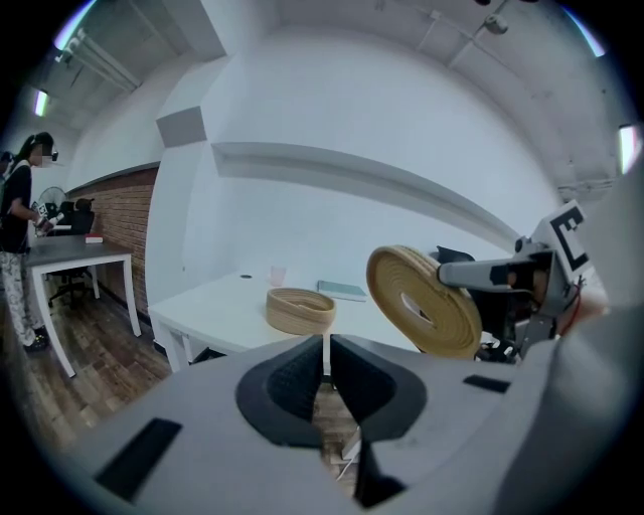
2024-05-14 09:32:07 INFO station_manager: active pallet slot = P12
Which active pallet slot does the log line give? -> The log line gives the active pallet slot as P12.
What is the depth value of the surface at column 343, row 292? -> approximately 747 millimeters
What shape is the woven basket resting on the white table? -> The basket on the table is round.
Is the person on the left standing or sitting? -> The person on the left is standing.
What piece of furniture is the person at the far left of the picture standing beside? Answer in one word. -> Table
